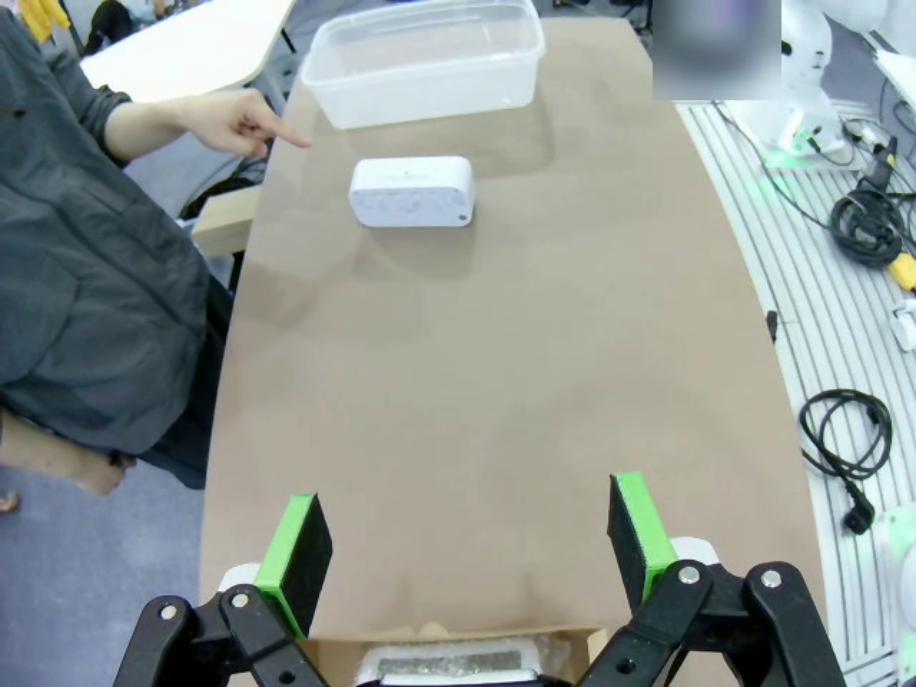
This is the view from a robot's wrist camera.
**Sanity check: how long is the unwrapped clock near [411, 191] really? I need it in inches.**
5.4

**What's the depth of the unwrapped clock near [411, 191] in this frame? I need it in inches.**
21.2

